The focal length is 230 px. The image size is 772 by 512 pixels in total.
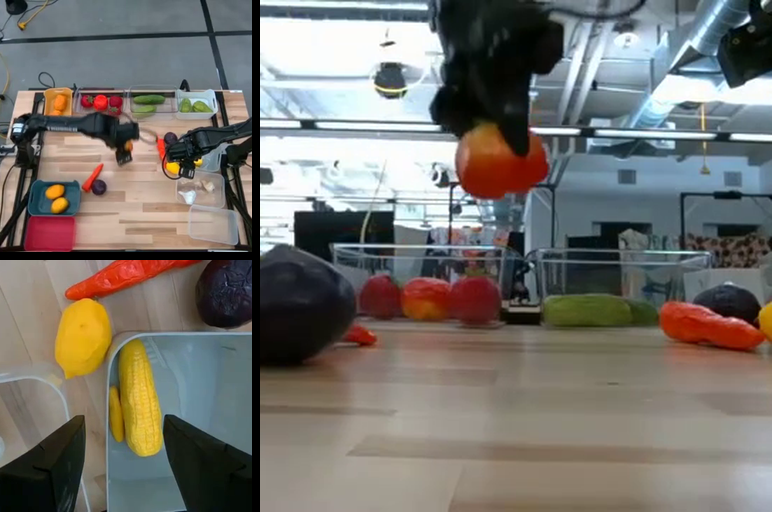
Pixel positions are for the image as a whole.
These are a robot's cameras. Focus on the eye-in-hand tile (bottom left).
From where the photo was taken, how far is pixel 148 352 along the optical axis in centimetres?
23.3

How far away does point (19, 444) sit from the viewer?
0.24m

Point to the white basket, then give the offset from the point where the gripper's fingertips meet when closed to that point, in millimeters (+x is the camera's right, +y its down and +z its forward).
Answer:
(228, 386), offset (103, -19, 130)

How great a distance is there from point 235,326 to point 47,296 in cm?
16.7

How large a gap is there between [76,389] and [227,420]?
0.16 meters

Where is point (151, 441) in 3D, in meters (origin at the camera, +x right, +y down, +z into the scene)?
(0.024, 0.054, 0.223)

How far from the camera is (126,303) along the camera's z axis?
0.21 meters

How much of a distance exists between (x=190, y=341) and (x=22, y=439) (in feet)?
0.68

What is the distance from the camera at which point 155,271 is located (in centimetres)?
18.8

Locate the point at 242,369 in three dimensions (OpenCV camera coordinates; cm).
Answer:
(10.6, -1.5, 21.8)

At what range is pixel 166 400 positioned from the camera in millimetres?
254

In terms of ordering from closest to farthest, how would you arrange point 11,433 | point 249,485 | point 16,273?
point 249,485
point 16,273
point 11,433

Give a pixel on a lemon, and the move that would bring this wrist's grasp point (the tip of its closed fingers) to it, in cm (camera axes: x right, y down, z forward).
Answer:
(82, 337), offset (-3.4, -5.7, 6.6)

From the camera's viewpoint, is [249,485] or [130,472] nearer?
[249,485]

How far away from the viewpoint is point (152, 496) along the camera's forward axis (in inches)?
10.44

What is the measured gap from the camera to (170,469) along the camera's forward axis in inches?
11.22

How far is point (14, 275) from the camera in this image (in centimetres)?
18.8

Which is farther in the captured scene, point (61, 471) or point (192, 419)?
point (192, 419)

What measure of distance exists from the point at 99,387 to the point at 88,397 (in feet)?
0.05
